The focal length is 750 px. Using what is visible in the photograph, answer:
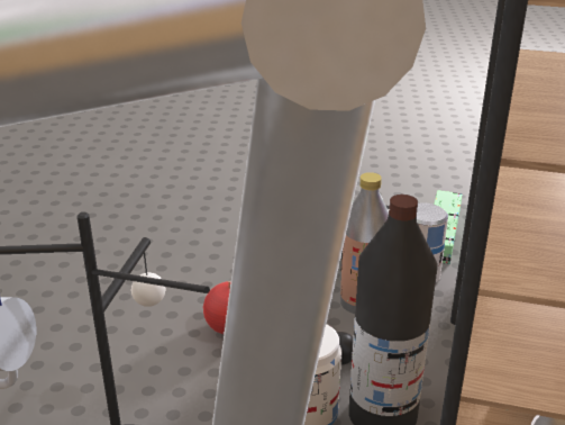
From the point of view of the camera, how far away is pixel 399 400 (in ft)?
2.891

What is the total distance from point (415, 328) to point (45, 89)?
0.550 metres

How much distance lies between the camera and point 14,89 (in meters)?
0.394

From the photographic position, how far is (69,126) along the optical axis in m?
1.740

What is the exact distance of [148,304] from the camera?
34.28 inches

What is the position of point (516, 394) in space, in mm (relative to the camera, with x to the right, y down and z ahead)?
(245, 191, 776)

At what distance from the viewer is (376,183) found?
3.407ft

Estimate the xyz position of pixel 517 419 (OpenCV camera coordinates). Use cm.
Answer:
(29.5, 26.1, 93.0)

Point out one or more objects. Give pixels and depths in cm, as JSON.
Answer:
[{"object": "ball", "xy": [147, 291], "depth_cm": 86.3}]

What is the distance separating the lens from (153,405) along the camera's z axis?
3.158ft

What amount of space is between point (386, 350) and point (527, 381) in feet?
0.506

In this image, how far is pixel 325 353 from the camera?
0.866m

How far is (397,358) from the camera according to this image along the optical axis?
2.778 ft
